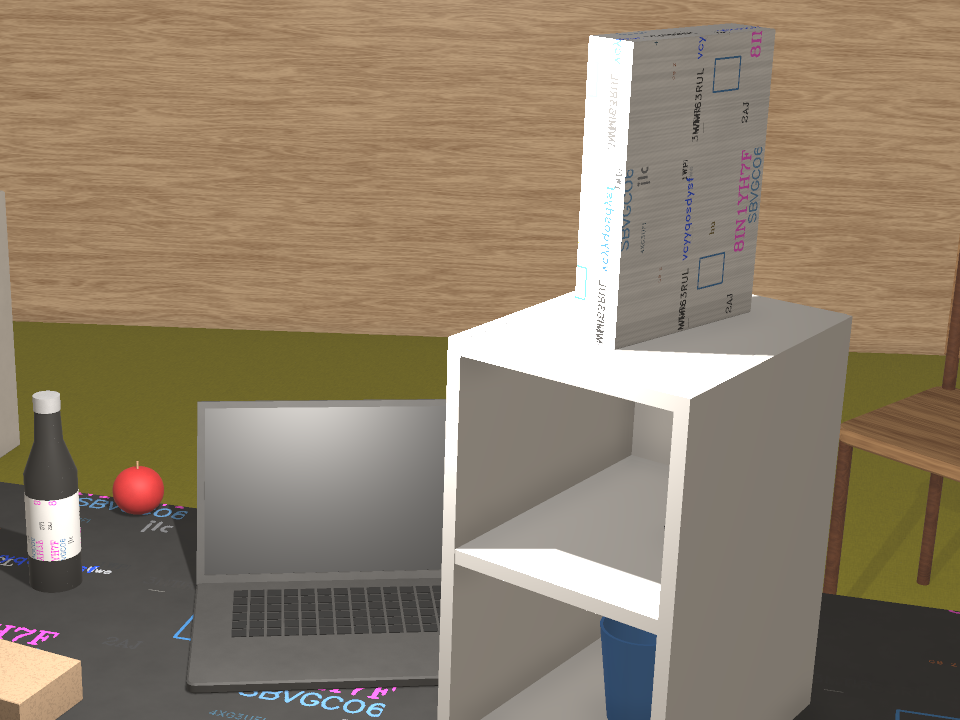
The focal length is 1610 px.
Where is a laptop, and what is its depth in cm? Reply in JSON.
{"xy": [318, 545], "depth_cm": 188.8}
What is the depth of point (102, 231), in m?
5.12
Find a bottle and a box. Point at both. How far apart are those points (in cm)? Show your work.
Bottle: at (51, 503), depth ≈ 182.0 cm
Box: at (670, 179), depth ≈ 141.0 cm
Difference in the image plane ≈ 72.6 cm
Depth difference = 182.0 − 141.0 = 41.0 cm
Straight-line distance = √(difference in the image plane² + depth difference²) = √(72.6² + 41.0²) = 83.4 cm
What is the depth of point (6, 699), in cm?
154.2
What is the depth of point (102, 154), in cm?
504.5
